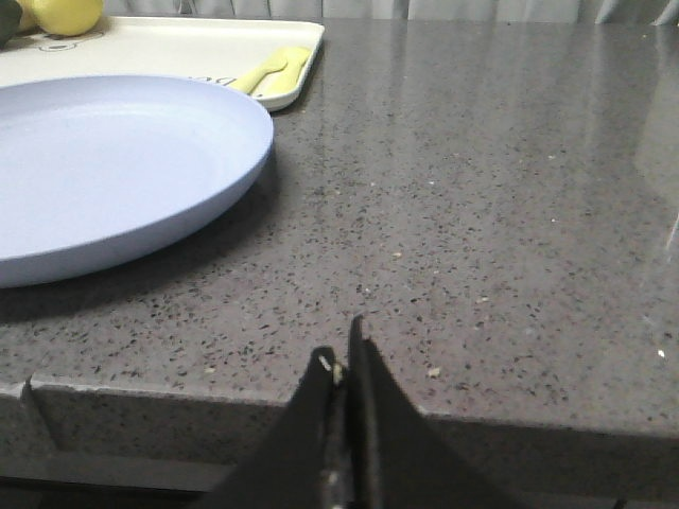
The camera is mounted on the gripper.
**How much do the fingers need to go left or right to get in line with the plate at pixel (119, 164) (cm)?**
left: 13.5

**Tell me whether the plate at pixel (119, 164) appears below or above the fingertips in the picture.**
above

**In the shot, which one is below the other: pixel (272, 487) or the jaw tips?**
pixel (272, 487)

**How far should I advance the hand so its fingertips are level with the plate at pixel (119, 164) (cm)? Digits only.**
21.4

